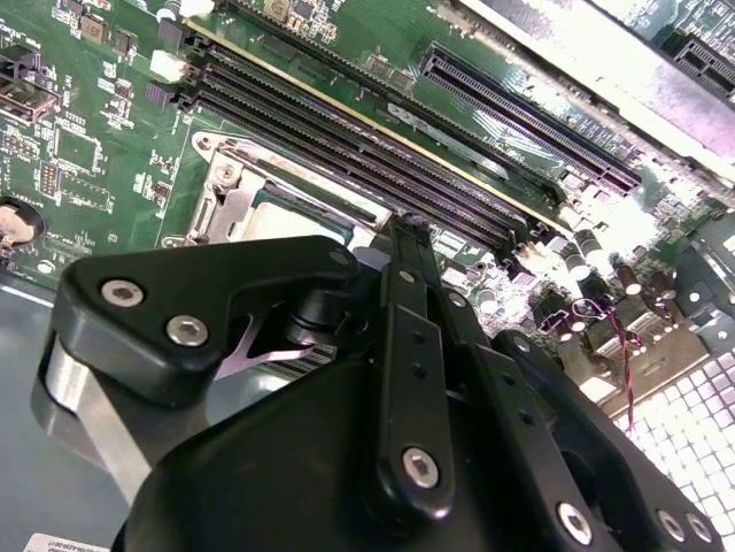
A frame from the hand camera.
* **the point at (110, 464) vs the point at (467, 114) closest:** The point at (110, 464)
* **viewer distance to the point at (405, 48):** 0.149 metres
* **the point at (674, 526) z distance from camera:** 0.078 metres
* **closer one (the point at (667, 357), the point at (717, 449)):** The point at (717, 449)
